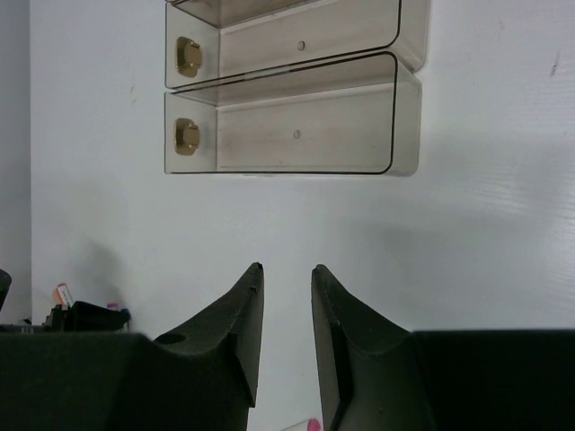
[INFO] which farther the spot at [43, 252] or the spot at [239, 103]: the spot at [43, 252]
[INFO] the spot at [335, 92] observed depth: 307 mm
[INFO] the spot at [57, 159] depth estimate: 625 mm
